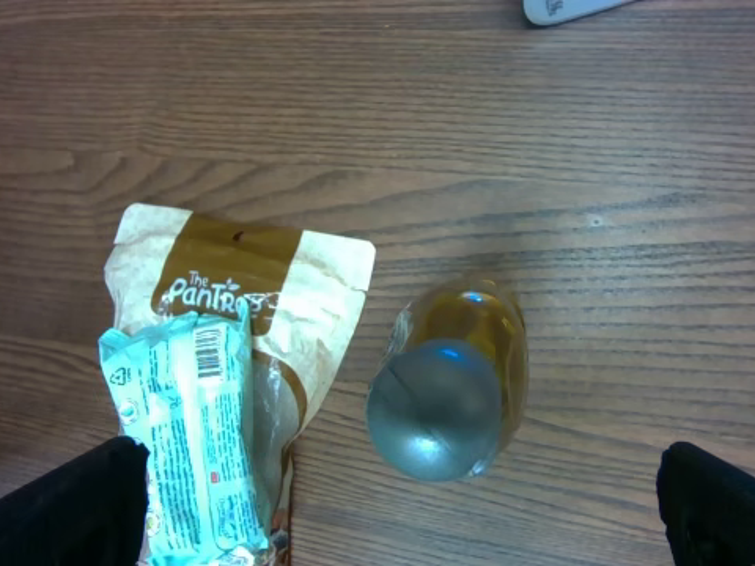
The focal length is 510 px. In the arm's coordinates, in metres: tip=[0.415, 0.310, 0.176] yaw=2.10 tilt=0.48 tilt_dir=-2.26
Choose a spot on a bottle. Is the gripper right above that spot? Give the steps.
Bottle: at (449, 385)
Spot straight below the gripper: (428, 442)
Offset right in the picture ≈ 0.004 m
Offset up in the picture ≈ 0.011 m
Picture right, in the arm's axes = (cos(yaw), sin(yaw)) = (cos(2.10), sin(2.10)) = (-0.505, 0.863)
Picture up, in the arm's axes = (-sin(yaw), cos(yaw)) = (-0.863, -0.505)
Move = offset right × picture right + offset up × picture up = 0.004 × (-0.505, 0.863) + 0.011 × (-0.863, -0.505) = (-0.012, -0.002) m
Goal = tip + move = (0.415, 0.310) + (-0.012, -0.002) = (0.403, 0.308) m
Length of the move = √((-0.012)² + (-0.002)²) = 0.012 m
Lined up (within 0.02 m)? 0.012 < 0.02, so yes
